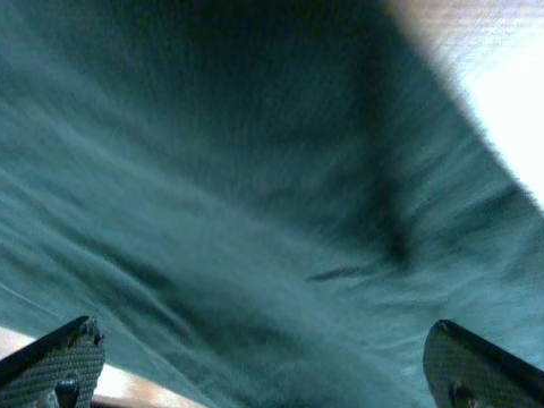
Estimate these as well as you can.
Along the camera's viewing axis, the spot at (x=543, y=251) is 0.120 m out.
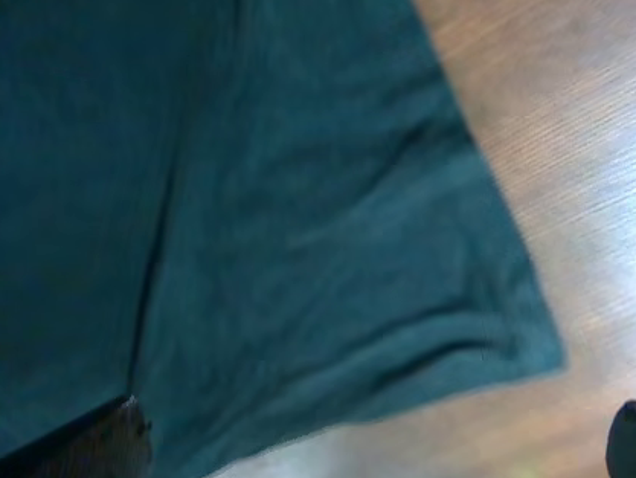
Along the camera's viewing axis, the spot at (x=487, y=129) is 0.219 m out.
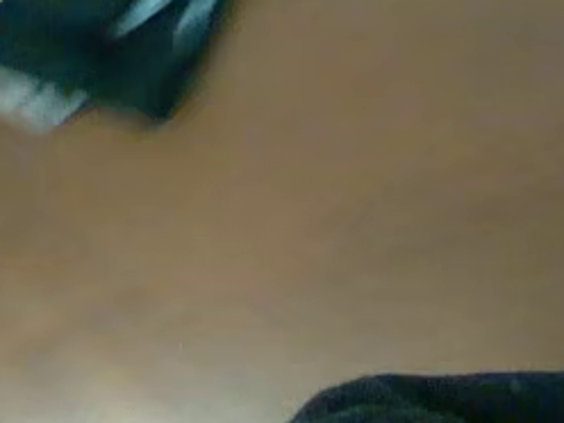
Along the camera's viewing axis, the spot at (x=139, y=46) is 0.473 m out.
